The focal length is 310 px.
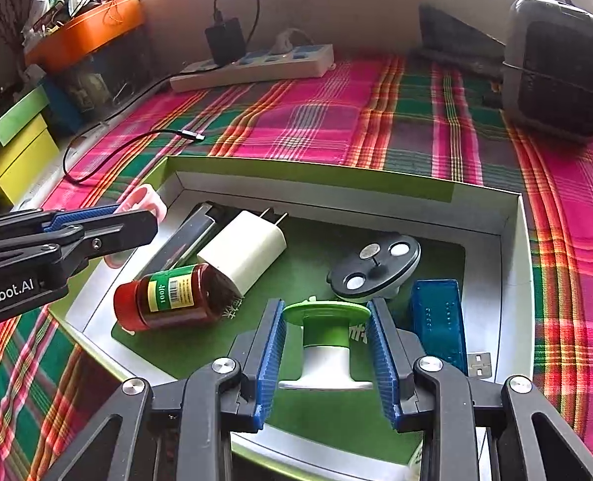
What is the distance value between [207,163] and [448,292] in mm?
172

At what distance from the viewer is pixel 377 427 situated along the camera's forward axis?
0.109 metres

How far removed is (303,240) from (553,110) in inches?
9.86

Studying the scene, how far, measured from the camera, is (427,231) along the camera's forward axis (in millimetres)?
161

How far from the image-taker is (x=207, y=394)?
6.7 centimetres

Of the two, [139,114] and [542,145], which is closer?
[542,145]

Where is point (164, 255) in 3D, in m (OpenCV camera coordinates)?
(-0.084, 0.010, 0.182)

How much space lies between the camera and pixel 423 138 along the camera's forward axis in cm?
22.3

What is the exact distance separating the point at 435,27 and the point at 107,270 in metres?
0.460

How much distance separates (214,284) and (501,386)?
5.26 inches

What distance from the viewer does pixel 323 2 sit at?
0.350m

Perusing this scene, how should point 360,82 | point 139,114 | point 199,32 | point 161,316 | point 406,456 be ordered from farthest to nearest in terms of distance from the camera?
point 199,32 > point 139,114 > point 360,82 > point 161,316 > point 406,456

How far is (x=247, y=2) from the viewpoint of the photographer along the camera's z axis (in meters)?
0.381

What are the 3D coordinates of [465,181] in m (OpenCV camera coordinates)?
(0.119, -0.041, 0.189)

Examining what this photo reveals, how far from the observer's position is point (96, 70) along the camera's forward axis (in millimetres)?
408

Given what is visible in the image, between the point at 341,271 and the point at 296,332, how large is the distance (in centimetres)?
3.8

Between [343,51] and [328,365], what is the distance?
457 millimetres

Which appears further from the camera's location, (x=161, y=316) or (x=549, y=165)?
(x=549, y=165)

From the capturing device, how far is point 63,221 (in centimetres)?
12.9

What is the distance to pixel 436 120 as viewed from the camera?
231 millimetres

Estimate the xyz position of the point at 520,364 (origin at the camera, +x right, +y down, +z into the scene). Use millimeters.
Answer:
(84, 49, 86)

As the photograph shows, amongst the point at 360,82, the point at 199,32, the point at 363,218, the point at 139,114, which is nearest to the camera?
the point at 363,218

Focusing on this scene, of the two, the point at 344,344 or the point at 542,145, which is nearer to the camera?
the point at 344,344
